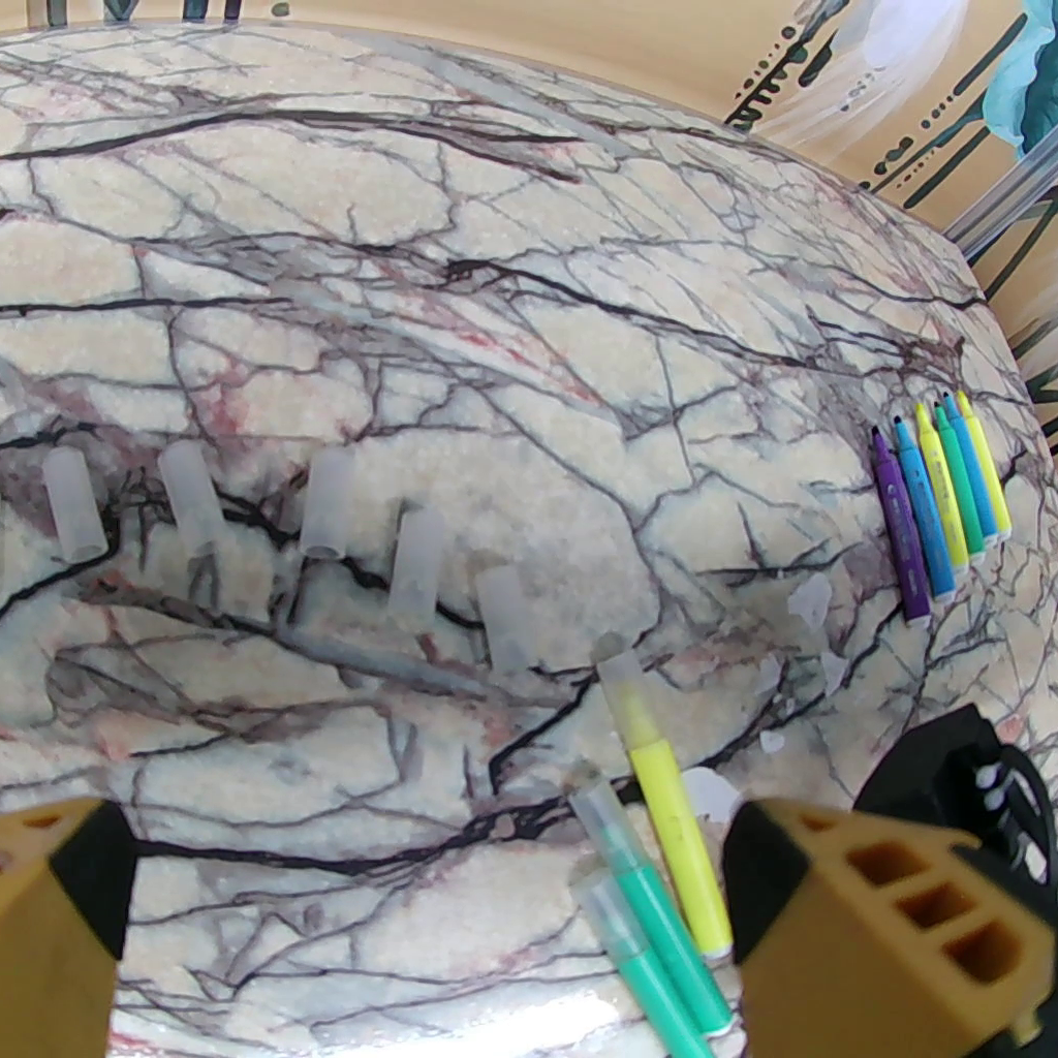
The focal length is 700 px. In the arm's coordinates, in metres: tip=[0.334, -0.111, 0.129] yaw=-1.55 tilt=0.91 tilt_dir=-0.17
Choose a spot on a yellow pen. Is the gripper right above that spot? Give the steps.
Yellow pen: at (671, 816)
Going straight down, the gripper lands at: (304, 808)
Offset right in the picture ≈ 0.128 m
Offset up in the picture ≈ -0.011 m
Picture right, in the arm's axes = (cos(yaw), sin(yaw)) = (cos(-1.55), sin(-1.55)) = (0.021, -1.000)
Picture up, in the arm's axes = (-sin(yaw), cos(yaw)) = (1.000, 0.021)
Move = offset right * picture right + offset up * picture up = 0.128 * (0.021, -1.000) + (-0.011) * (1.000, 0.021) = (-0.008, -0.128) m
Goal = tip + move = (0.334, -0.111) + (-0.008, -0.128) = (0.326, -0.239) m
Distance to move = sqrt((-0.008)^2 + (-0.128)^2) = 0.128 m
Lined up (within 0.02 m)? 0.128 >= 0.02, so no
